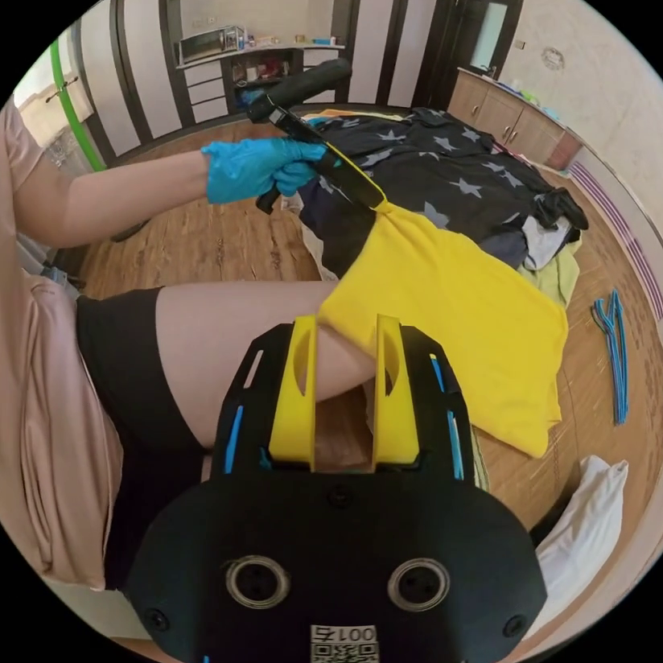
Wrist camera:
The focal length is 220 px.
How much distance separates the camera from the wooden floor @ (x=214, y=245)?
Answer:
99.6 centimeters or so.
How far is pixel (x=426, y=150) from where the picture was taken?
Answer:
Around 34.9 centimeters.
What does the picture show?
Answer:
A person wearing a blue glove uses a hand-held gripper to lift a yellow cloth beside a pile of clothes in a room with a wooden floor, seen from another gripper's camera.
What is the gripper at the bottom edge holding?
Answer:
Its yellow jaws are open and do not appear to be holding anything.
